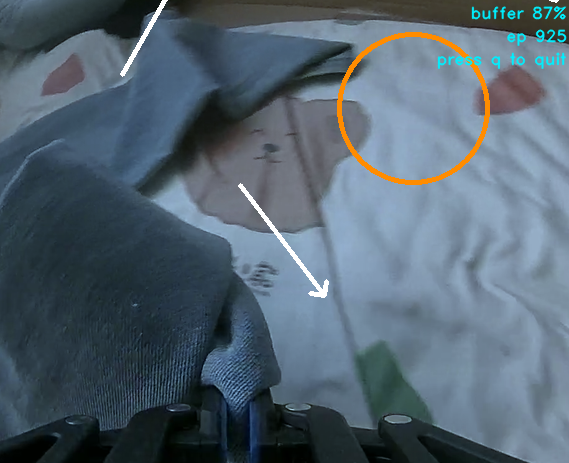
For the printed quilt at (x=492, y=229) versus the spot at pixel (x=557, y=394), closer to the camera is the spot at pixel (x=557, y=394).
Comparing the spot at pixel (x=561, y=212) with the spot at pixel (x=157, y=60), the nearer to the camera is the spot at pixel (x=561, y=212).
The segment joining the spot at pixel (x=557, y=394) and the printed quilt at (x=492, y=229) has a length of 4.9 in.
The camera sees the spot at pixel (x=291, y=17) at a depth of 22.8 in.
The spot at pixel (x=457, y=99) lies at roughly 15.0 in from the camera.
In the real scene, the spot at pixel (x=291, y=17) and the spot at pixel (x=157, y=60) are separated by 8.0 in, point to point.
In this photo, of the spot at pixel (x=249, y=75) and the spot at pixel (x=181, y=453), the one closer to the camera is the spot at pixel (x=181, y=453).
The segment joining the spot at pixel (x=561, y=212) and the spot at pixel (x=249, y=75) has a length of 12.5 in.
